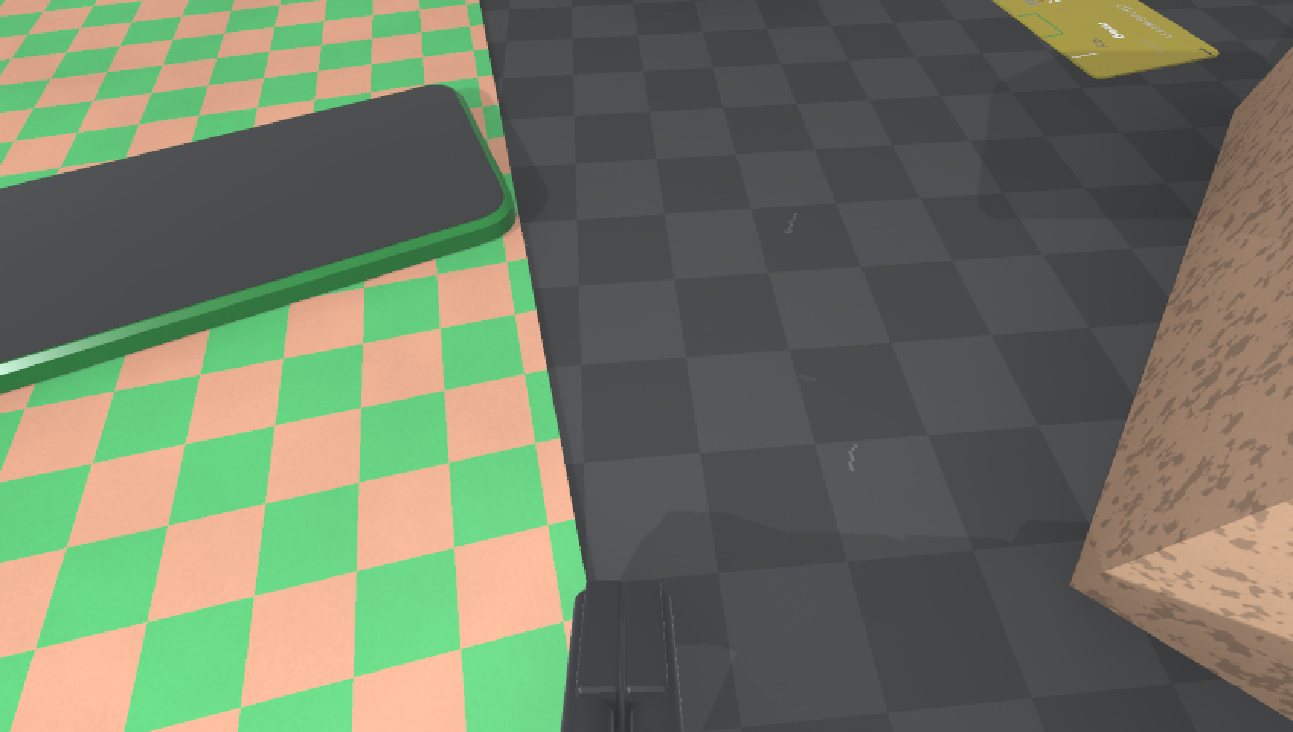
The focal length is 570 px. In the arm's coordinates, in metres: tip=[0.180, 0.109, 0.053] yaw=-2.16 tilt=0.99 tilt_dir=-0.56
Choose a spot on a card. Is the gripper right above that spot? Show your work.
Card: pixel (1109, 34)
Where the gripper would land if lowered vertically: (624, 617)
Gap right in the picture: about 0.179 m
Gap up in the picture: about 0.200 m
Picture right, in the arm's axes = (cos(yaw), sin(yaw)) = (cos(-2.16), sin(-2.16)) = (-0.556, -0.831)
Picture up, in the arm's axes = (-sin(yaw), cos(yaw)) = (0.831, -0.556)
Move = gap right * picture right + gap up * picture up = 0.179 * (-0.556, -0.831) + 0.200 * (0.831, -0.556) = (0.067, -0.260) m
Goal = tip + move = (0.180, 0.109) + (0.067, -0.260) = (0.247, -0.151) m
Distance to move = sqrt(0.067^2 + (-0.260)^2) = 0.268 m
Lined up (within 0.02 m)? 0.268 >= 0.02, so no
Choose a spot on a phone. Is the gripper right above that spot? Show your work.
Phone: pixel (237, 227)
Where the gripper would land if lowered vertically: (624, 617)
Gap right in the picture: about -0.100 m
Gap up in the picture: about 0.092 m
Picture right, in the arm's axes = (cos(yaw), sin(yaw)) = (cos(-2.16), sin(-2.16)) = (-0.556, -0.831)
Picture up, in the arm's axes = (-sin(yaw), cos(yaw)) = (0.831, -0.556)
Move = gap right * picture right + gap up * picture up = -0.100 * (-0.556, -0.831) + 0.092 * (0.831, -0.556) = (0.132, 0.032) m
Goal = tip + move = (0.180, 0.109) + (0.132, 0.032) = (0.312, 0.141) m
Distance to move = sqrt(0.132^2 + 0.032^2) = 0.136 m
Lined up (within 0.02 m)? 0.136 >= 0.02, so no
